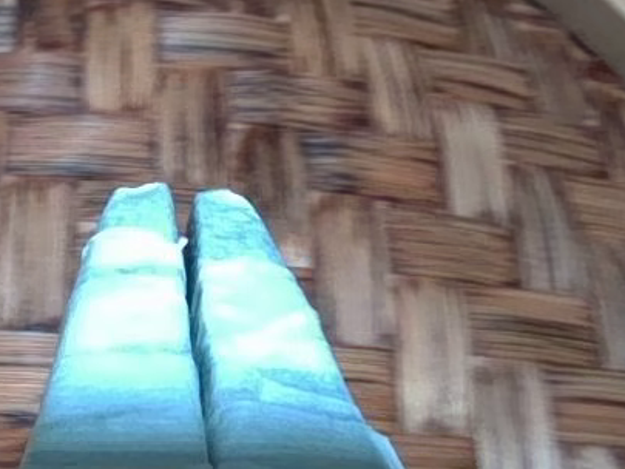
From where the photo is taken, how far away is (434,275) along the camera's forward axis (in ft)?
0.602

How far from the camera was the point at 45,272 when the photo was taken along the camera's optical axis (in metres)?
0.163

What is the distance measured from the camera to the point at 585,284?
19.5 cm

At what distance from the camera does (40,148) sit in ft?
0.566

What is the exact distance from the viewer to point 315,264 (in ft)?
0.580

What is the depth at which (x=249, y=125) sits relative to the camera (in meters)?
0.186

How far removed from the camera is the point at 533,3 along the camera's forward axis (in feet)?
0.766

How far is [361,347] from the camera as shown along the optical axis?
0.173m

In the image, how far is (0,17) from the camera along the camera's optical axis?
0.185 metres

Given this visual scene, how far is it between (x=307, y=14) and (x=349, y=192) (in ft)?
0.138

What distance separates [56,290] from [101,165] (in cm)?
2.5

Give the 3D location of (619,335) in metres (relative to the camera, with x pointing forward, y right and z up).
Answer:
(0.193, 0.053, -0.018)

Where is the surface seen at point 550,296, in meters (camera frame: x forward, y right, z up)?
(0.191, 0.041, -0.011)

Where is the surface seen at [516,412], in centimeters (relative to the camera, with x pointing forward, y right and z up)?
(17.7, 3.3, -3.0)

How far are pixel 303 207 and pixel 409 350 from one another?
30mm

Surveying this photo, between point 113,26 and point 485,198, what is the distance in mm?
76
